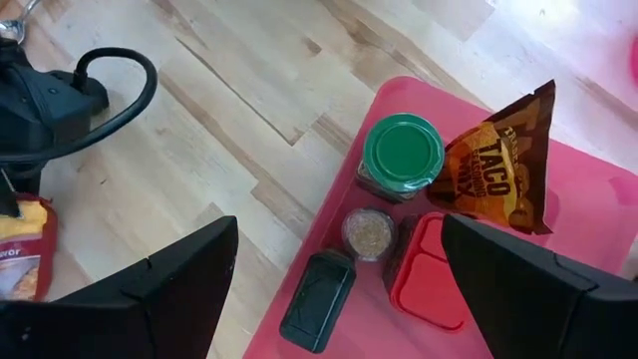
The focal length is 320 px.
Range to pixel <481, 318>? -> 3.7 inches
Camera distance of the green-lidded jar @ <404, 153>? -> 7.2 inches
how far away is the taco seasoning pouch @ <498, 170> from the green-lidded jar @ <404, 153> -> 2.6 inches
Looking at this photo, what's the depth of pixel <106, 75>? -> 13.0 inches
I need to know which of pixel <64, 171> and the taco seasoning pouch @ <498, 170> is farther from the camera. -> pixel <64, 171>
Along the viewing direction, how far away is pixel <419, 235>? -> 8.0 inches
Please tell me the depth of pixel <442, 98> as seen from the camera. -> 11.4 inches
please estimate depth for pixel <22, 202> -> 11.2 inches
